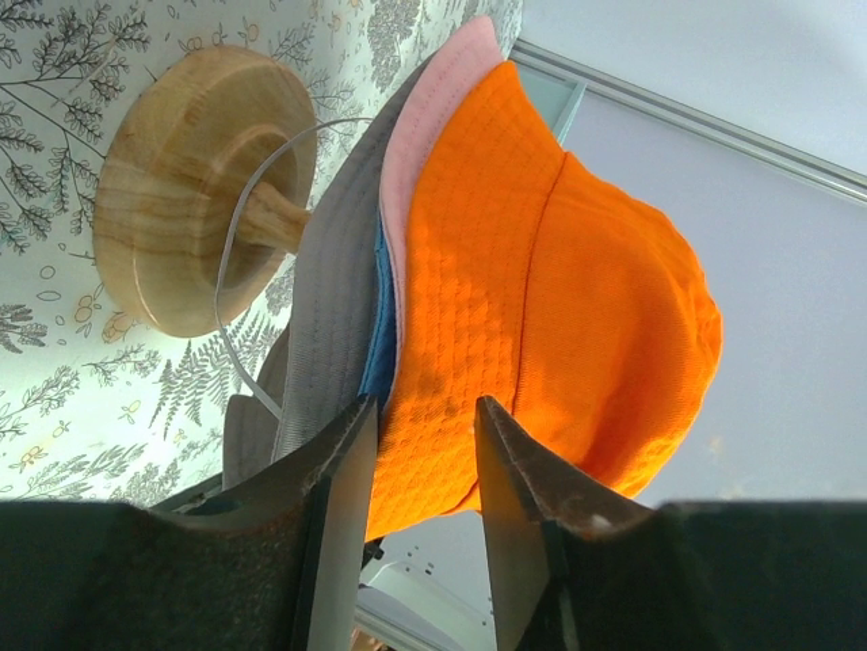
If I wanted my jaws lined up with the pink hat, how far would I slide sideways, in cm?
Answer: right: 1.6 centimeters
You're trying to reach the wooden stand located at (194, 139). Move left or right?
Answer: left
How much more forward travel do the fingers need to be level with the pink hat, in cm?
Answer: 11.5 centimeters
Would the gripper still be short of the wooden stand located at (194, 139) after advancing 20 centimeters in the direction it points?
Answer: no
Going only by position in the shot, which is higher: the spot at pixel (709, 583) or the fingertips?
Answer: the fingertips
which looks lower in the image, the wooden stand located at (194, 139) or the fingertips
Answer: the fingertips
